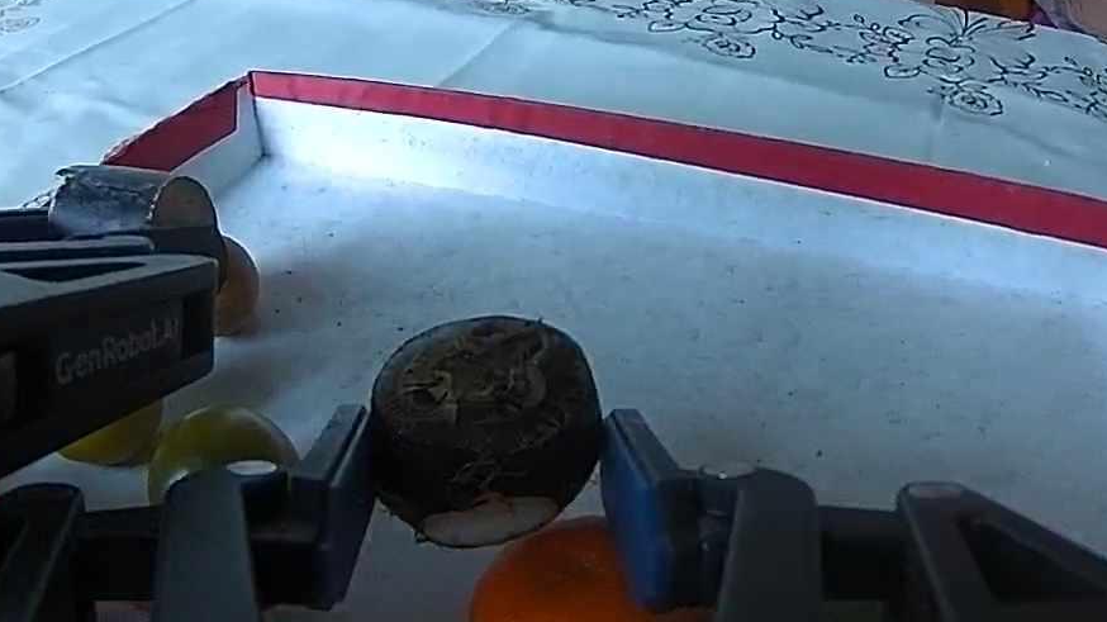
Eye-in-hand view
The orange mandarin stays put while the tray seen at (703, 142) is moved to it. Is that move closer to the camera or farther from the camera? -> Closer.
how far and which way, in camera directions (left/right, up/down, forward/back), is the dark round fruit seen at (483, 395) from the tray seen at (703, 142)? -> 6.8 cm to the left, 4.6 cm down, 15.0 cm back.
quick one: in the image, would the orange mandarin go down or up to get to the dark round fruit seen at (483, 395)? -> Up.
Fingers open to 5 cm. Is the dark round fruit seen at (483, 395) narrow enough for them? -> Yes.
